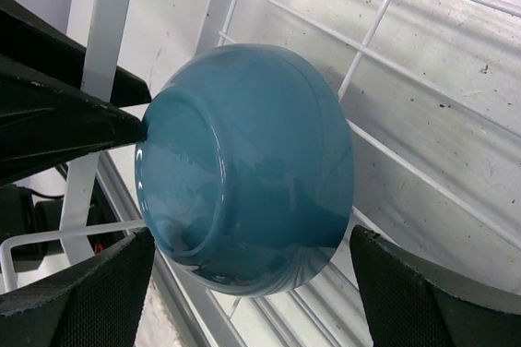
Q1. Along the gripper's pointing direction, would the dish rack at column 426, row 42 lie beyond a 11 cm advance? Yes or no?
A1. No.

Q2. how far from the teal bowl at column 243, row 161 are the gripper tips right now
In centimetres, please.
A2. 4 cm away.

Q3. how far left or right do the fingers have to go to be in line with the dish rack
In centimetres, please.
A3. My estimate is 7 cm right.

